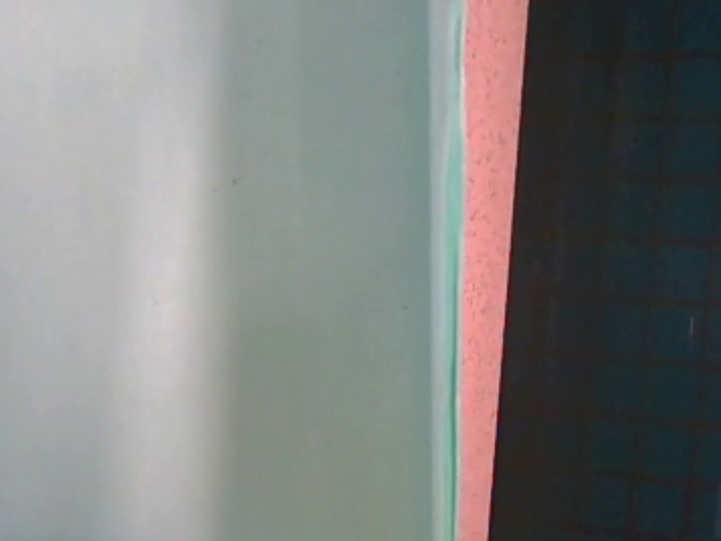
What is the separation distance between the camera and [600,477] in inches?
19.11

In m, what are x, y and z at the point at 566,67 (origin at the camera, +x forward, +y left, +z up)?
(0.502, -0.131, 0.128)

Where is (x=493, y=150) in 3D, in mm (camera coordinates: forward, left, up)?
(459, -77, 69)

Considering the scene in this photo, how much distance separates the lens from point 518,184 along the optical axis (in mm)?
512

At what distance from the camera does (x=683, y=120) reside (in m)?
0.474

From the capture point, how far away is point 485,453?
1.608 feet

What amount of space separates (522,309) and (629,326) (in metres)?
0.069

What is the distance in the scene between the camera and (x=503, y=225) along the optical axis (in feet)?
1.619

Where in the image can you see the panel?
(110, 245)

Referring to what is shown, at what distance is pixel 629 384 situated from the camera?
0.481 meters

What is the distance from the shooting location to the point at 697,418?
0.464m

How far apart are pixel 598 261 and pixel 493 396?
0.356ft

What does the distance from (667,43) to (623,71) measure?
0.100 feet

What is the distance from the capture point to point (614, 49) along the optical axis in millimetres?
491
